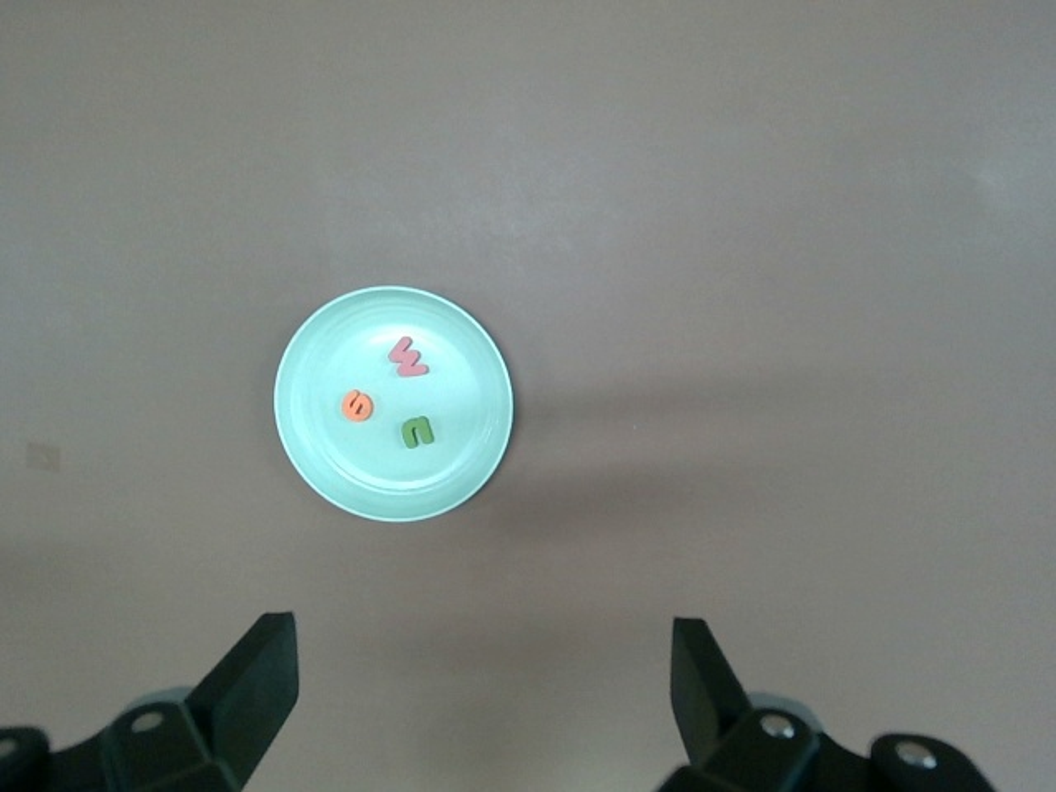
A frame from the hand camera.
Along the camera's viewing axis, the blue plate near (393, 391) is 55 centimetres out.
In reality, the blue plate near (393, 391) is 20 centimetres wide.
